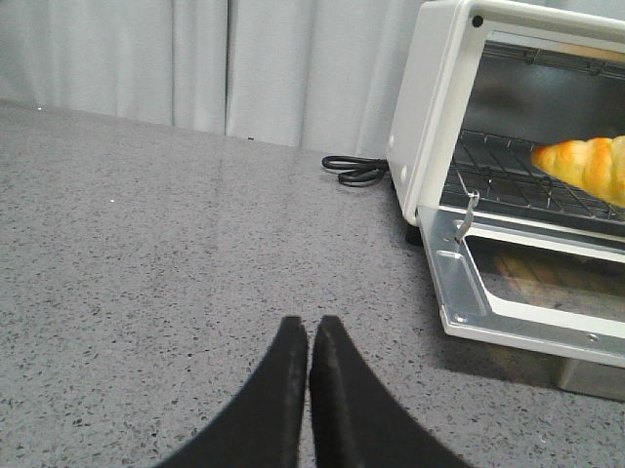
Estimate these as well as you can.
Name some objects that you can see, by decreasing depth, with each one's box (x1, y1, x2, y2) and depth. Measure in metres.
- black power cord: [321, 155, 389, 186], 0.581 m
- white toaster oven: [387, 0, 625, 398], 0.544 m
- yellow orange food item: [531, 136, 625, 208], 0.370 m

